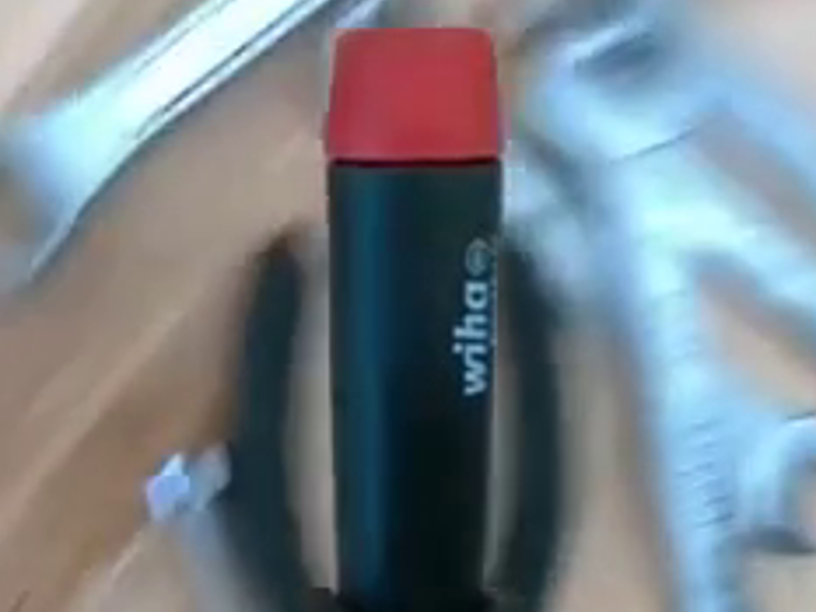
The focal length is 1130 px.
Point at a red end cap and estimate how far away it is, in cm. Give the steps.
Location: (415, 113)
Opposite edges: (330, 96), (499, 96)
Span in the image = 499 - 330 = 169 px
Actual span: about 1.2 cm
Distance from the camera = focal length * actual span / span in the image = 1130 * 1.2 / 169 = 8.0 cm
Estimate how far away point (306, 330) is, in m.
0.17
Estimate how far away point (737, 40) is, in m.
0.19
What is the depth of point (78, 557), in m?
0.16
